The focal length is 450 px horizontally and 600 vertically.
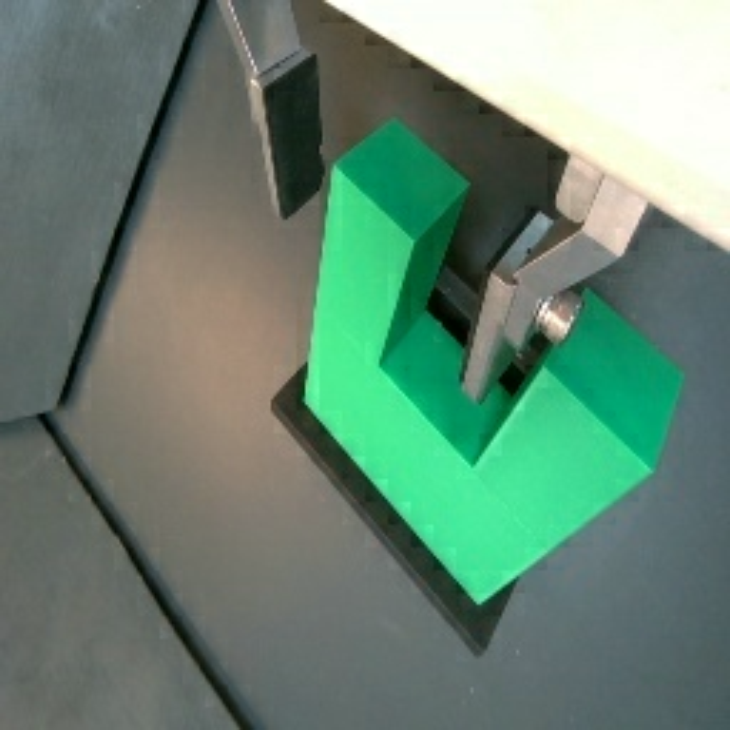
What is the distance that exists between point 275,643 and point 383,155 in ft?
0.713

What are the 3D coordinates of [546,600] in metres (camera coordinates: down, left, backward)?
(0.080, -0.086, -0.200)

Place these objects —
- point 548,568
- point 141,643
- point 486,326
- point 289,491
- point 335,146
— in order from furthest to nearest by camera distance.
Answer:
point 141,643
point 289,491
point 335,146
point 548,568
point 486,326

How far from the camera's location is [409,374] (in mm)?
156

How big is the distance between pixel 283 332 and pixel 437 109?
0.115 meters

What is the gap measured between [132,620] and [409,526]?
19.7cm

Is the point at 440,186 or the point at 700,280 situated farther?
the point at 700,280

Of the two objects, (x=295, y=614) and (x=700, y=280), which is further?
(x=295, y=614)

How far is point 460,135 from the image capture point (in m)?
0.203

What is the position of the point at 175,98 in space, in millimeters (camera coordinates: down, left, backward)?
(-118, 107, -261)

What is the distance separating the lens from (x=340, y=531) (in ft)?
0.779

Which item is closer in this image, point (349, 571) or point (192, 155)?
point (349, 571)

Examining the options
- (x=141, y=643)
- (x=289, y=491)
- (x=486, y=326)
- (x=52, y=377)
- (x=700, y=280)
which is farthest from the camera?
(x=52, y=377)

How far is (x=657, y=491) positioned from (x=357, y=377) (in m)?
0.129

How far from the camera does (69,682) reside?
0.259 meters

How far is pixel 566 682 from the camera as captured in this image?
19.9 centimetres

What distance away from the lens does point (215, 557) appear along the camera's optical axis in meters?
0.271

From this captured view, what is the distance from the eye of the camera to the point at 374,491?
196 mm

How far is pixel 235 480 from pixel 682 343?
0.226 m

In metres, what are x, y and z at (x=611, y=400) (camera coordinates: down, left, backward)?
(0.007, -0.062, -0.107)

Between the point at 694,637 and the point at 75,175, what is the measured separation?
35.4 cm

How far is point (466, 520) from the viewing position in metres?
0.159

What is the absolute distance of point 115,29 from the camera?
0.237m
